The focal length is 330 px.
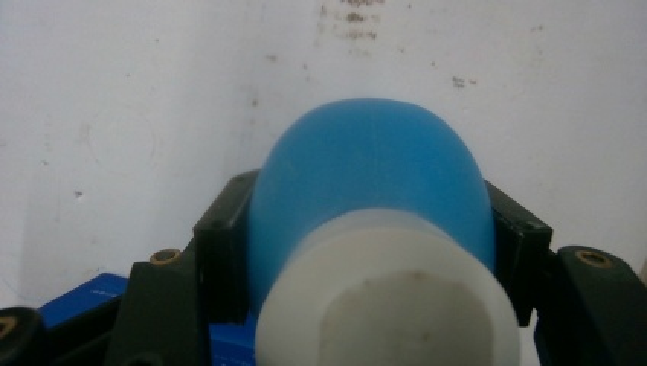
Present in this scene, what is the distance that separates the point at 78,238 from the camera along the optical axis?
0.247 m

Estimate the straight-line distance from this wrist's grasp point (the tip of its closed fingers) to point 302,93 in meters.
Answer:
0.131

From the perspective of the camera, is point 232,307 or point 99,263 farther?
point 99,263

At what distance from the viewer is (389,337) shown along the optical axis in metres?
0.053

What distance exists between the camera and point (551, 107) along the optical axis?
21.7 cm

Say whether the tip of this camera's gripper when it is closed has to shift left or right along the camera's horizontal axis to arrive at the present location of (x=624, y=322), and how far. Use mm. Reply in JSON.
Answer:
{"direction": "right", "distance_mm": 41}

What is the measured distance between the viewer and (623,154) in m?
0.220

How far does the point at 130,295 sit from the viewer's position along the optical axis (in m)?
0.061

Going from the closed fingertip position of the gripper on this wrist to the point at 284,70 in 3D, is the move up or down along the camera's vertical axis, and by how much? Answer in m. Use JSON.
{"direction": "up", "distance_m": 0.081}

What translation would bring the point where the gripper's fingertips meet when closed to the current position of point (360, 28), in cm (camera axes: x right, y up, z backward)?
(1.5, 10.7, -10.2)

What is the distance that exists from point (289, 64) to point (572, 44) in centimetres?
18.4

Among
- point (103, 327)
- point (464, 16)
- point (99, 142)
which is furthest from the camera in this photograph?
point (99, 142)

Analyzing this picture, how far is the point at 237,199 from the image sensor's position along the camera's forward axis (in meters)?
0.089

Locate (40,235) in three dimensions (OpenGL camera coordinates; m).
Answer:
(-0.213, -0.040, -0.248)

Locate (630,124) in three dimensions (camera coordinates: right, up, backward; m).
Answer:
(0.204, 0.038, -0.216)

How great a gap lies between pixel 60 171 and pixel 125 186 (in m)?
0.050

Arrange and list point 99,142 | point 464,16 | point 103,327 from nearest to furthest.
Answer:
point 103,327 → point 464,16 → point 99,142

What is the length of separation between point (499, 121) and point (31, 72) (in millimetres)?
324

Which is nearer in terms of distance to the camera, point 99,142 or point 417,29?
point 417,29

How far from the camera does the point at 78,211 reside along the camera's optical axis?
24.3 cm

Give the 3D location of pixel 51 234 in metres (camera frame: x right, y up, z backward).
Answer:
(-0.205, -0.039, -0.247)

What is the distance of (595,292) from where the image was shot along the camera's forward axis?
0.204 ft

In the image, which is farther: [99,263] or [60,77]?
[99,263]

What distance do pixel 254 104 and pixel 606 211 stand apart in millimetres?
253

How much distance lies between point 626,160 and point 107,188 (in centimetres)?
36.2

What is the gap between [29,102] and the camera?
0.762ft

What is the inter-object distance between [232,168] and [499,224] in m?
0.186
